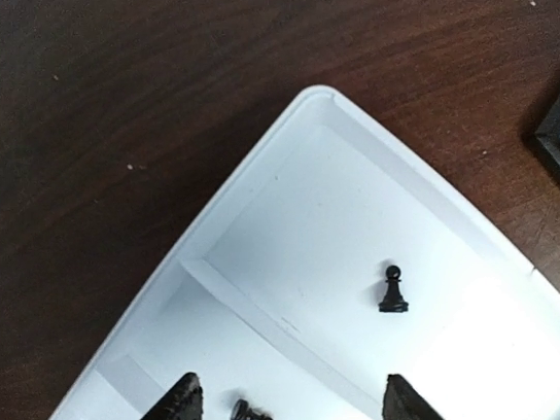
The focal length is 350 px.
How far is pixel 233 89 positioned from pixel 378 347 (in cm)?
16.8

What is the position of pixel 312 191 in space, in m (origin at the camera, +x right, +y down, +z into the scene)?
(0.017, -0.009, 0.182)

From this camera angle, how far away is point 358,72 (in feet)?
0.620

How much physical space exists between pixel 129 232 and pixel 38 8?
0.795 feet

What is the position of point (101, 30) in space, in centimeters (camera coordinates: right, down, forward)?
(-13.6, -13.6, 21.5)

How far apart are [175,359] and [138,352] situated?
0.081 ft

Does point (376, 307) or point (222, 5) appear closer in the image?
point (376, 307)

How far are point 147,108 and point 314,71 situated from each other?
10.6 cm

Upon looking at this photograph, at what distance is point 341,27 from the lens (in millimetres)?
193

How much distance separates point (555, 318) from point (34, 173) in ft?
1.129

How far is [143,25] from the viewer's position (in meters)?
0.210

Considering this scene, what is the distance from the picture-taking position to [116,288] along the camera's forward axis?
0.635 feet

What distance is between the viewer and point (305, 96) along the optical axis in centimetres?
14.8

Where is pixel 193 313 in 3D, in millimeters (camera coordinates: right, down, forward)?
(-49, 57, 183)

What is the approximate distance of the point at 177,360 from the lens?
0.596 feet

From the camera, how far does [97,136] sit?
0.673ft

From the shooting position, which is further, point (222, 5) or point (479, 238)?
point (222, 5)

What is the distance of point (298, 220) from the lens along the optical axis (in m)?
0.181

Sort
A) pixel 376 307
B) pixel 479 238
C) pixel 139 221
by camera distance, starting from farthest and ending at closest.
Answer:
pixel 139 221, pixel 376 307, pixel 479 238

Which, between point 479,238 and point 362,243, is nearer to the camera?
point 479,238

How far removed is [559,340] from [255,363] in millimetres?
186

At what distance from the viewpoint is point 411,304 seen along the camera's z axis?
17.0cm

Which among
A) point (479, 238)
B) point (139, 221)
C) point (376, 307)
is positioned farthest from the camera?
point (139, 221)
